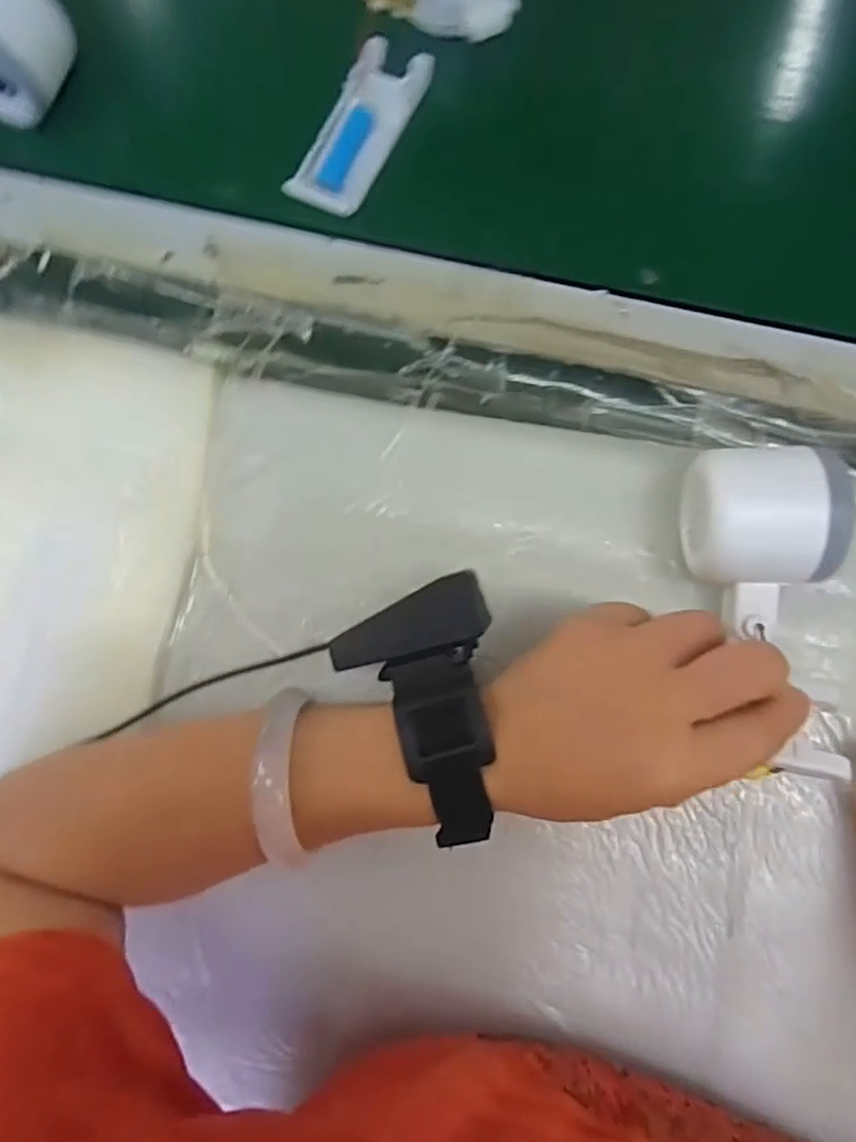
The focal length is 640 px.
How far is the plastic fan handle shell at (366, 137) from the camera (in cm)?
36.3
